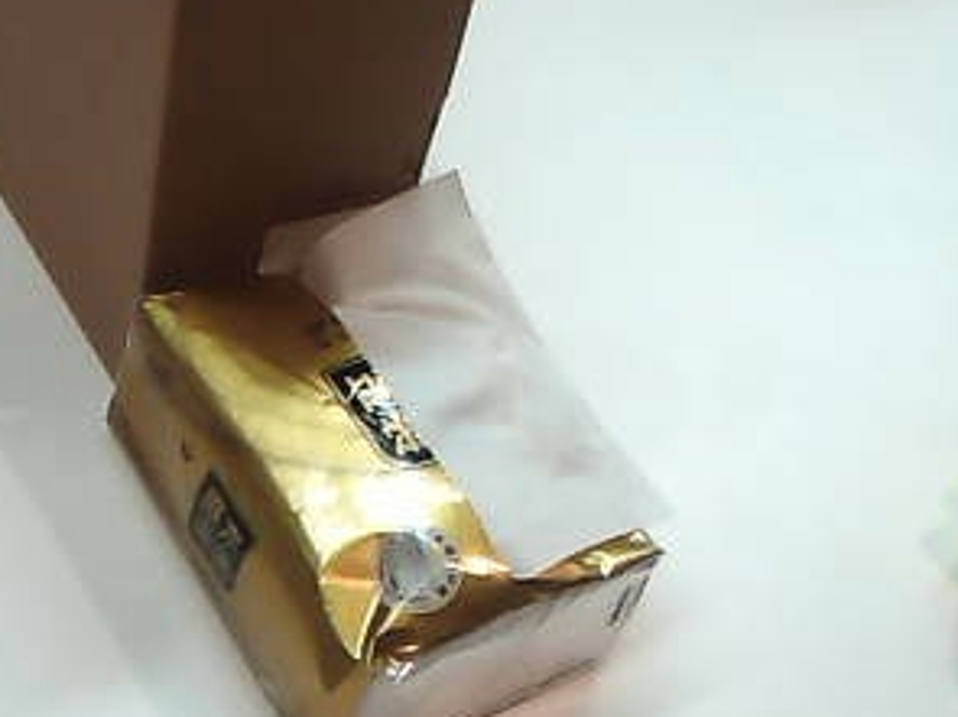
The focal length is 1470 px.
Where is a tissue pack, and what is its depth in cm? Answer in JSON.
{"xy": [375, 608], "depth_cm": 36.5}
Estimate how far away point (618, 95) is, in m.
0.665
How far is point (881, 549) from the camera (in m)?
0.519
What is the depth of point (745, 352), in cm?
56.9
